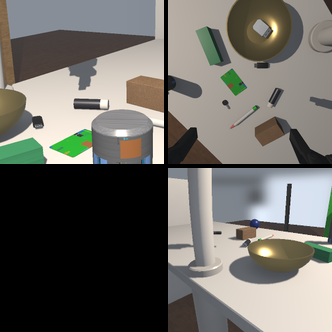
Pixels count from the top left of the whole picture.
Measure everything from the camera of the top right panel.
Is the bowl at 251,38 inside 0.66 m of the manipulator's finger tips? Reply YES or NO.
YES
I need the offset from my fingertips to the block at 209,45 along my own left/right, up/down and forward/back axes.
Left: 0.118 m; up: 0.107 m; forward: 0.249 m
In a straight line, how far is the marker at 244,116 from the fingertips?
0.304 m
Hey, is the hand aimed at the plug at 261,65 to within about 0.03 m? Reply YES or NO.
NO
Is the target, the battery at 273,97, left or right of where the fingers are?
Right
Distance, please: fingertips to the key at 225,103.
0.308 m
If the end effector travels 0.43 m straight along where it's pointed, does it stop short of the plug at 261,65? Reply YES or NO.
NO
